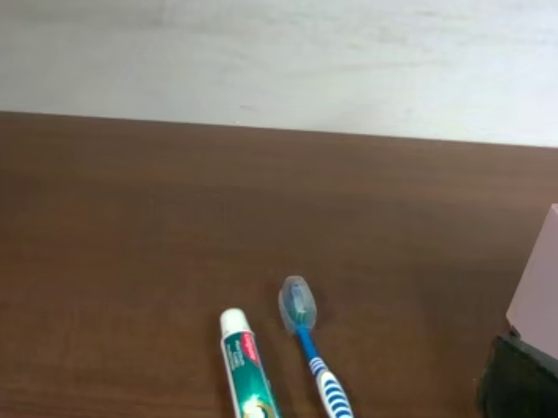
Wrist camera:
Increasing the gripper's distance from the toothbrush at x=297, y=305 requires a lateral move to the left.
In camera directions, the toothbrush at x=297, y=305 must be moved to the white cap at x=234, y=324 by 1.6 inches left, 0.3 inches down and 0.8 inches back.
